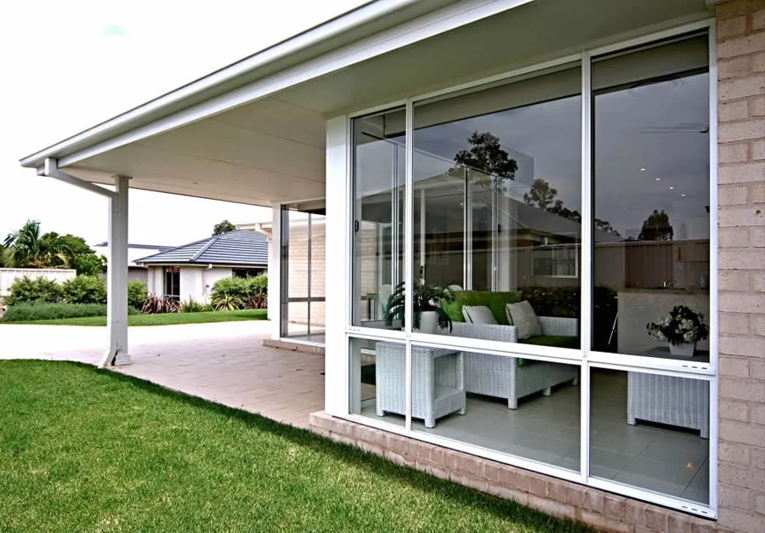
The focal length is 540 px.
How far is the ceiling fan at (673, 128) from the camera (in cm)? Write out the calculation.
Opposite edges: (638, 127), (709, 128)
True size ~ 38.7 cm
Apparent size = sqrt((709 - 638)**2 + (128 - 127)**2) = 71 px
Depth = focal length * true size / apparent size = 540 * 38.7 / 71 = 294.3 cm
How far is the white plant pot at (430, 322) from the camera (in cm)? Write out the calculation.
Opposite edges: (428, 310), (428, 333)
True size ~ 16.6 cm
Apparent size = 333 - 310 = 23 px
Depth = focal length * true size / apparent size = 540 * 16.6 / 23 = 389.7 cm
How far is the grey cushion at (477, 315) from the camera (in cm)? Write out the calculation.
Opposite edges: (462, 306), (497, 323)
True size ~ 27.5 cm
Apparent size = sqrt((497 - 462)**2 + (323 - 306)**2) = 39 px
Depth = focal length * true size / apparent size = 540 * 27.5 / 39 = 380.8 cm
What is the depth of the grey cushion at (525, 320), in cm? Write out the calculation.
Opposite edges: (518, 301), (528, 338)
True size ~ 25.7 cm
Apparent size = sqrt((528 - 518)**2 + (338 - 301)**2) = 38 px
Depth = focal length * true size / apparent size = 540 * 25.7 / 38 = 365.2 cm
